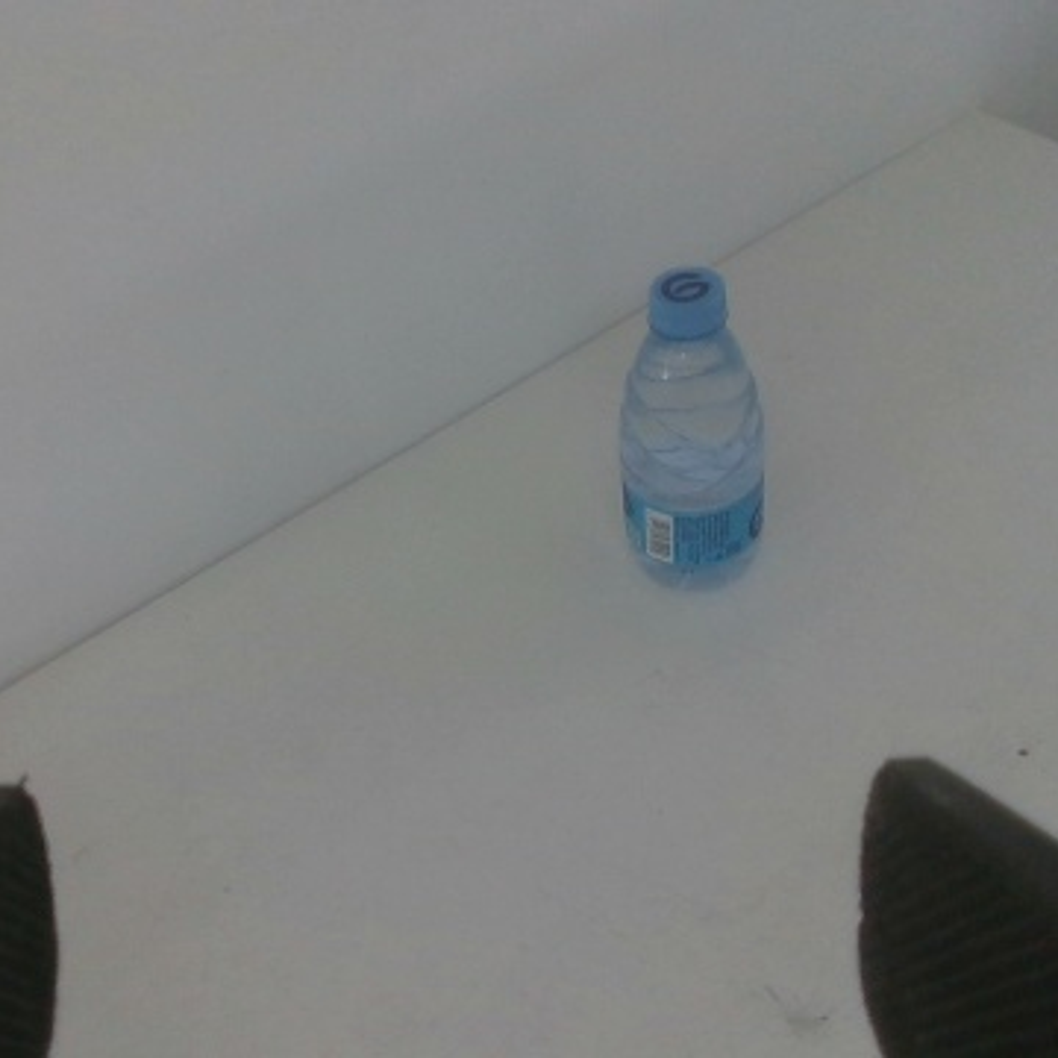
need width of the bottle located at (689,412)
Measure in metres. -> I'd say 0.063m.
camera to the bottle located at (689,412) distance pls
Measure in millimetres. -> Looks like 565mm.
